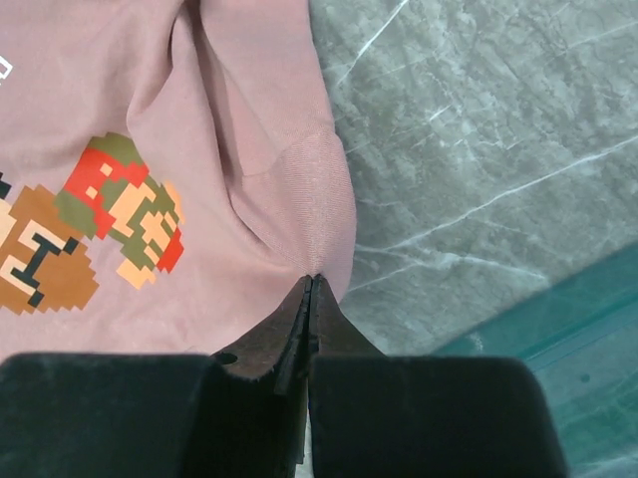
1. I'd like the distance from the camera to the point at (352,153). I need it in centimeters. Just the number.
27.0
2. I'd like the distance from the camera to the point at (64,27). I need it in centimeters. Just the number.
24.0
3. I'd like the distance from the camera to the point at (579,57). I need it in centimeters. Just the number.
25.5
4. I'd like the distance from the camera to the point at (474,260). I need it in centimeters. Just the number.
29.7
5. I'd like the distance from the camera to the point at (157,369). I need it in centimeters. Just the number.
3.3
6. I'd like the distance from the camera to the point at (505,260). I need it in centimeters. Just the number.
29.8
